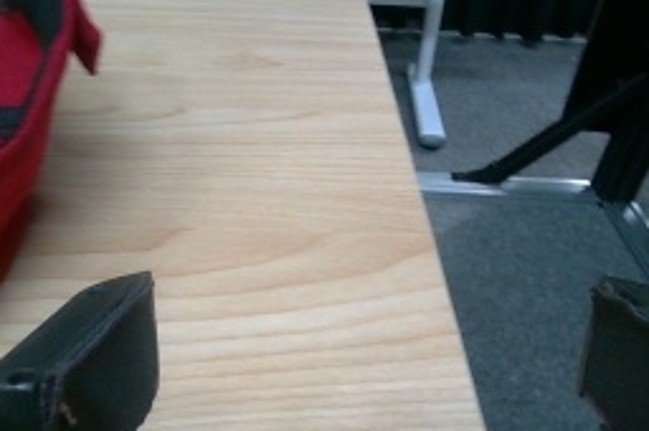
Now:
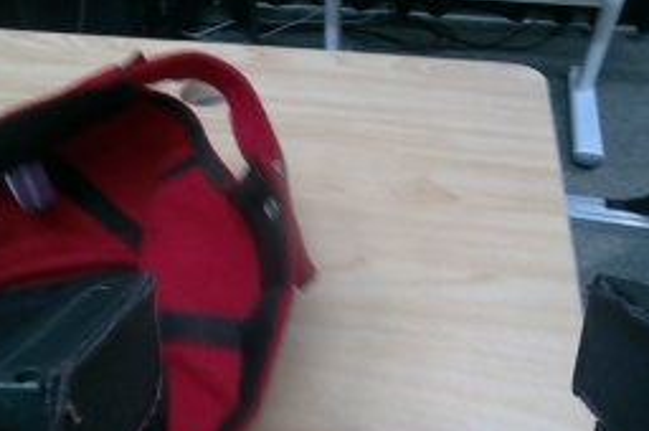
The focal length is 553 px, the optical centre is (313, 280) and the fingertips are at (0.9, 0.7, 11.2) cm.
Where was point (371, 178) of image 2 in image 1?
[191, 55]
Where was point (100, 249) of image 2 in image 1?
out of view
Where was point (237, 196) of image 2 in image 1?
out of view
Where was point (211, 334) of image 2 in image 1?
out of view
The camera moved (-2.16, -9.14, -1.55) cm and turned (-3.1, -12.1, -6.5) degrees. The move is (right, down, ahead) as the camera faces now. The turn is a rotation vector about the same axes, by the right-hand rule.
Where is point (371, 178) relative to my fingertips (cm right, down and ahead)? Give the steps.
Match in image 1: (191, 55)
Lens distortion: small
With the camera's turn undone = (191, 55) rotated by (3.1, 12.1, 6.5) degrees = (336, 18)
Disparity in y = 18 - 178 = -160 px
Pixels from centre = 18 - 280 = -262 px
Depth = (focal length * move down - pixels from centre * move ahead) / disparity = (553 * (-9.14) - (-262) * (-1.55)) / (-160) = (-5054.42 - 406.1) / (-160) = -5460.52 / (-160) = 34.1 cm
Right of the camera = (x - centre x) * depth / focal length = (371 - 313) * 34.1 / 553 = 3.6 cm
Down from the camera = (y - centre y) * depth / focal length = (178 - 280) * 34.1 / 553 = -6.3 cm
From the fingertips = (right, down, depth) - fingertips = (3.6, -6.3, 34.1) - (0.9, 0.7, 11.2) = (2.7, -7.0, 22.9) cm
Between the fingers? no
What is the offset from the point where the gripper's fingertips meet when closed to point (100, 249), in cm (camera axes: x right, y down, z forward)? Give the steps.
Match in image 1: out of view, so can't triangulate
Estimated depth ~ 28.0 cm
Right of the camera = (x - centre x) * depth / focal length = (100 - 313) * 28.0 / 553 = -10.8 cm
Down from the camera = (y - centre y) * depth / focal length = (249 - 280) * 28.0 / 553 = -1.6 cm
From the fingertips = (right, down, depth) - fingertips = (-10.8, -1.6, 28.0) - (0.9, 0.7, 11.2) = (-11.7, -2.3, 16.8) cm
Between the fingers? no
